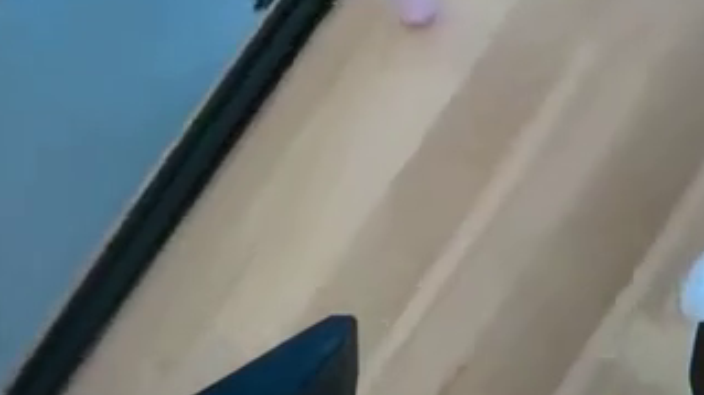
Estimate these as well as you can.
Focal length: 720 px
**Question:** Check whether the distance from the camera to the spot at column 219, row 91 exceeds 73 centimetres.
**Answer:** no

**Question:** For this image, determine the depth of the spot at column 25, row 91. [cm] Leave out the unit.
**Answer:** 159.9

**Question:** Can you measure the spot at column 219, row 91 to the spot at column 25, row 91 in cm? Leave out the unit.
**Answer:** 130.4

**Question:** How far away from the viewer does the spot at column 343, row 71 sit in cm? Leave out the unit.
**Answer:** 44.5

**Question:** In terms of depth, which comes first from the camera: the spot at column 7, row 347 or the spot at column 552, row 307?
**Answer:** spot at column 552, row 307

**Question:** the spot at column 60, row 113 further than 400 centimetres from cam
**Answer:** no

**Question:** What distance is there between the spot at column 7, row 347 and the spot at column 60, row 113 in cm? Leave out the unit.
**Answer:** 47.1

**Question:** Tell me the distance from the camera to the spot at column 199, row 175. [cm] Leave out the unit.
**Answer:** 44.7

